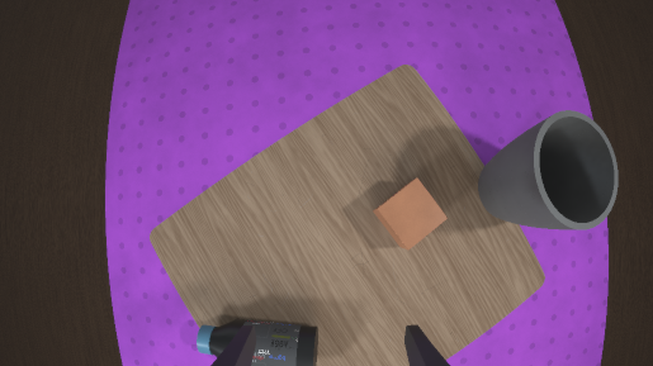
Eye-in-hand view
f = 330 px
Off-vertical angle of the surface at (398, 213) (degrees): 90
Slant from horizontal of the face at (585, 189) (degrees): 88
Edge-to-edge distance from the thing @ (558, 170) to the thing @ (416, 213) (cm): 5
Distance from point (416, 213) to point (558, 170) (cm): 15
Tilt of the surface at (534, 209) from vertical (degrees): 1
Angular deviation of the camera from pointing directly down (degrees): 8
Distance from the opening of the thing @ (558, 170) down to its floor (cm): 12
